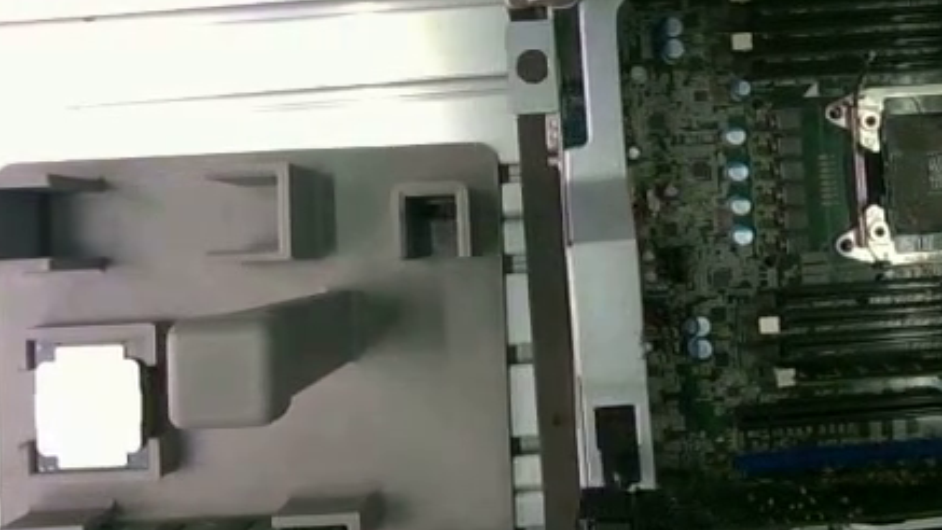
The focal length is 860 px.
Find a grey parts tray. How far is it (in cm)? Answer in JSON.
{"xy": [251, 347], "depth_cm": 22.7}
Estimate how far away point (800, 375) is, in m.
0.353
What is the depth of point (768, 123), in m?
0.360
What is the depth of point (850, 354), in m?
0.355
